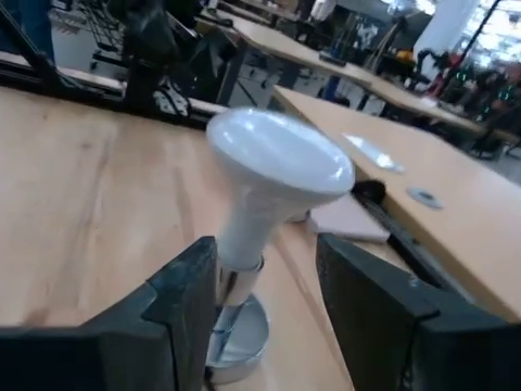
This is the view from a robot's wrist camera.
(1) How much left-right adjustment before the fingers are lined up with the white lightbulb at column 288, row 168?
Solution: 1.9cm to the right
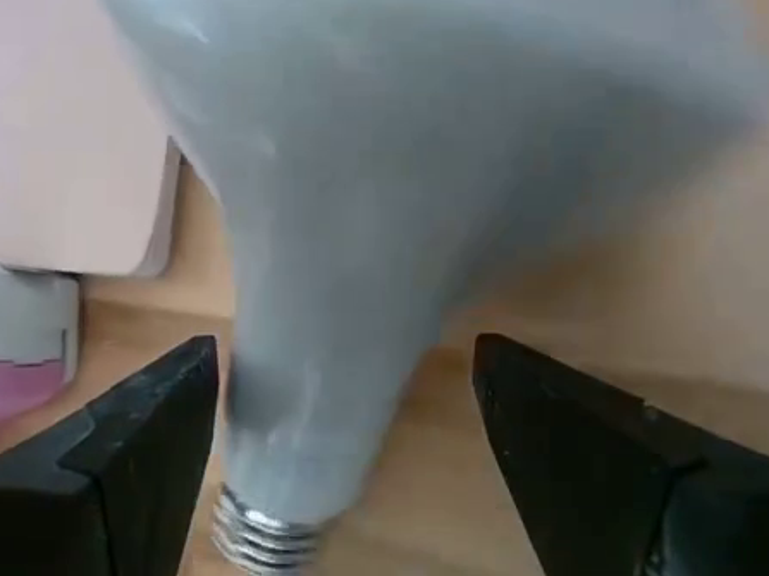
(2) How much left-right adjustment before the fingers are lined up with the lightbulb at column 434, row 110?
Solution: 1.1cm to the right
